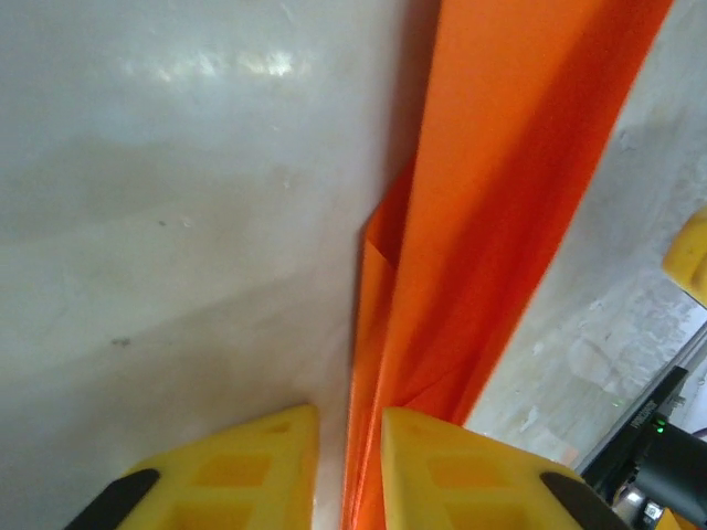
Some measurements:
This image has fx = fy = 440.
**Question:** depth check: the spot at (120, 500) vs the spot at (443, 69), which is farther
Tell me briefly.
**Answer:** The spot at (443, 69), it's more distant.

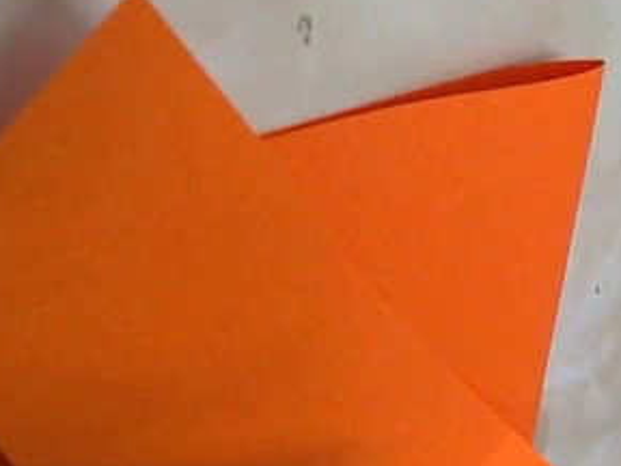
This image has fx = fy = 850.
**Question:** depth check: the spot at (522, 50) vs the spot at (318, 201), which is farther
Tell me briefly.
**Answer:** The spot at (522, 50), it's more distant.

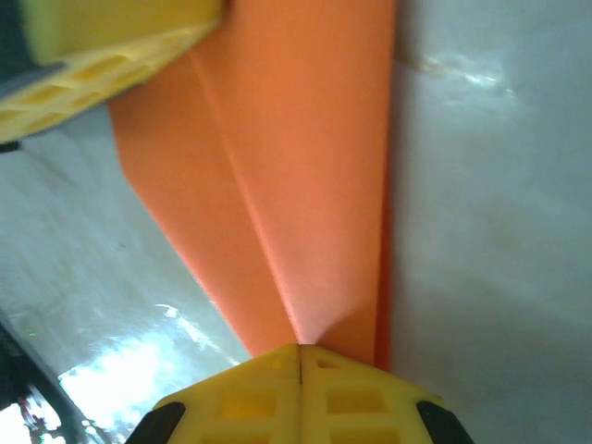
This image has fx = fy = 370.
**Question:** depth check: the spot at (354, 380) vs the spot at (53, 353), which is farther
Tell me briefly.
**Answer:** The spot at (53, 353), it's more distant.

